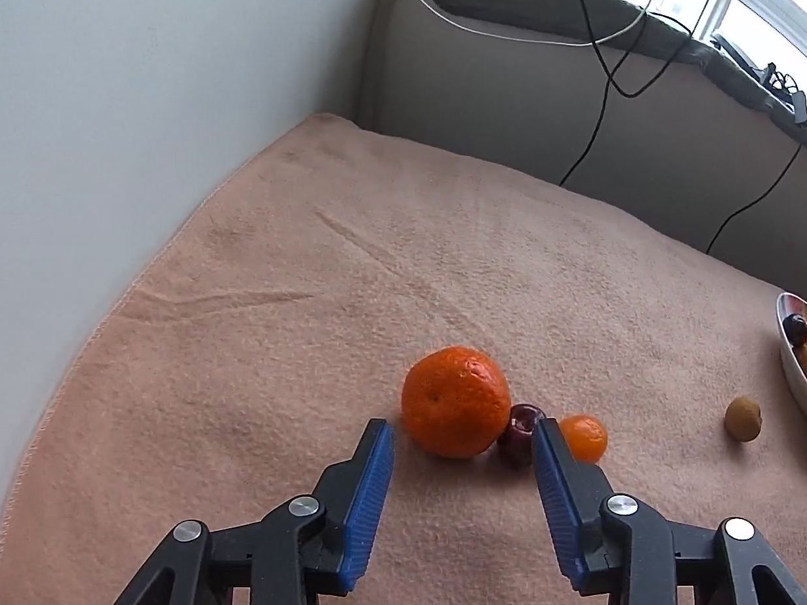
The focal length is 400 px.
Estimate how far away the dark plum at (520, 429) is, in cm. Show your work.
True size ≈ 2.5 cm
Edges: (510, 464), (528, 403)
Apparent size = √((528 - 510)² + (464 - 403)²) = 64 px
Distance from the camera = focal length × true size / apparent size = 400 × 2.5 / 64 = 15.6 cm
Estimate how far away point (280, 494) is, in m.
0.121
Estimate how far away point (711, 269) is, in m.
0.333
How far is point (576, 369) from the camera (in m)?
0.202
